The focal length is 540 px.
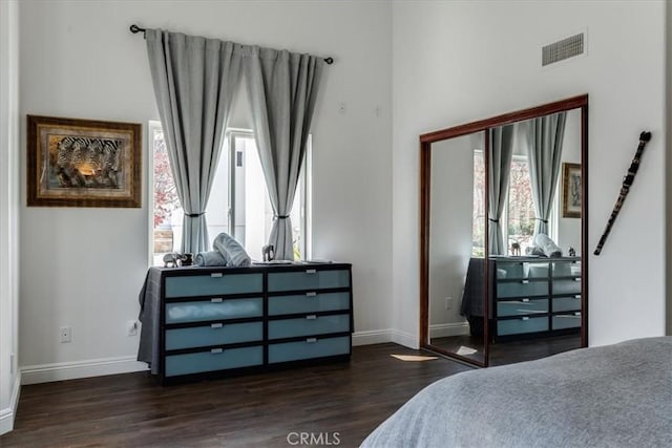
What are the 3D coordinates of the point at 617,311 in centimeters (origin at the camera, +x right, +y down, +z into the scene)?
(166, 51, 320)

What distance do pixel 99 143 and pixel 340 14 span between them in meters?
2.49

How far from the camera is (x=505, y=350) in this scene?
4.10 meters

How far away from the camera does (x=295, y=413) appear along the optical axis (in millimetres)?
3229

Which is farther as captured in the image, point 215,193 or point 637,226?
point 215,193

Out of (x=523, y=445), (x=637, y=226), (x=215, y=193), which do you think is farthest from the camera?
(x=215, y=193)

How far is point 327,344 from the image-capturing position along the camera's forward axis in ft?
14.5

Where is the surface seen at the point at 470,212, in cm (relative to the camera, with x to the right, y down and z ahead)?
(111, -9, 445)

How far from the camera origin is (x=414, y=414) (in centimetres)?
147

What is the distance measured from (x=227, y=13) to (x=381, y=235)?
2.43 metres

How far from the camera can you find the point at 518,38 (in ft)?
12.9

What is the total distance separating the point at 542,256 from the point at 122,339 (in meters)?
3.18

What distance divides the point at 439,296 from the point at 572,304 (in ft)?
4.56

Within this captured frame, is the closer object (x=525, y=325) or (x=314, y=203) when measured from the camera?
(x=525, y=325)

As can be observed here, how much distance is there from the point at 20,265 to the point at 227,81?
209 centimetres

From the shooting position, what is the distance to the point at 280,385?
12.5ft

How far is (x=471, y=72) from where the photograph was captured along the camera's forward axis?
4348 millimetres

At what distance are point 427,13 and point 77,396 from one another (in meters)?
4.14

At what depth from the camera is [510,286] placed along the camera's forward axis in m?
4.11

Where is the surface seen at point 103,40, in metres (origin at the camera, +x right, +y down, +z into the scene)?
(-1.77, -1.40, 4.12)

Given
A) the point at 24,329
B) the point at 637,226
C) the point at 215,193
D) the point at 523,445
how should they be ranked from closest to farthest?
the point at 523,445
the point at 637,226
the point at 24,329
the point at 215,193

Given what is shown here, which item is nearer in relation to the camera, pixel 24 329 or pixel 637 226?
pixel 637 226

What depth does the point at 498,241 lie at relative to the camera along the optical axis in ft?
13.7
